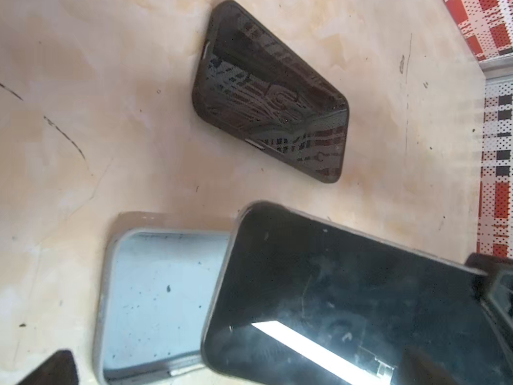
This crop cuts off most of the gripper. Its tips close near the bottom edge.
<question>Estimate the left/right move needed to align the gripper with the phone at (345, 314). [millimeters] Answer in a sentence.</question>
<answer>The side offset from the fingertips to the phone at (345, 314) works out to 46 millimeters to the right.</answer>
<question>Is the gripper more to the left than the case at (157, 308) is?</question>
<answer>no</answer>
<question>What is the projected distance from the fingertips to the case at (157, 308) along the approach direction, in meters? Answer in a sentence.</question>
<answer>The axial distance from the jaws to the case at (157, 308) is 0.072 meters.</answer>
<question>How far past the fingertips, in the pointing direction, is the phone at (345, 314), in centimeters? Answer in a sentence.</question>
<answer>Ignoring sideways offset, the phone at (345, 314) is ahead of the fingertips along the gripper's pointing direction by 3.7 centimeters.</answer>
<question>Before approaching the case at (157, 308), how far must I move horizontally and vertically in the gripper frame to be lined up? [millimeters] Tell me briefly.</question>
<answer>Move 42 millimeters to the left and 50 millimeters down.</answer>
